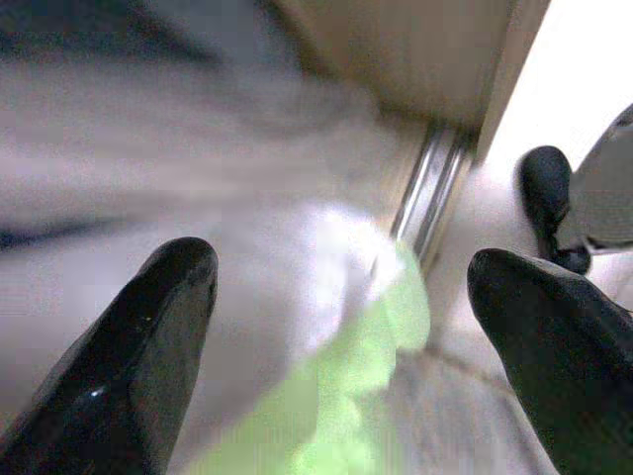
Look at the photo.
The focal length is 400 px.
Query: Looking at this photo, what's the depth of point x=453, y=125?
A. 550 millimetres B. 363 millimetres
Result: A. 550 millimetres
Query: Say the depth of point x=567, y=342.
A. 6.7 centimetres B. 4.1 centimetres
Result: A. 6.7 centimetres
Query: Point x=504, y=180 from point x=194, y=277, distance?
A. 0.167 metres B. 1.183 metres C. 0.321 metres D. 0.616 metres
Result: D. 0.616 metres
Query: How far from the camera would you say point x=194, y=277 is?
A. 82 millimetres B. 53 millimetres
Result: A. 82 millimetres
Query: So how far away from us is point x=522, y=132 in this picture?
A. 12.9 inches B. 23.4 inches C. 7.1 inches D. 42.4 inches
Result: B. 23.4 inches
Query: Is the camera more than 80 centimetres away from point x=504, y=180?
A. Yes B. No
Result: B. No
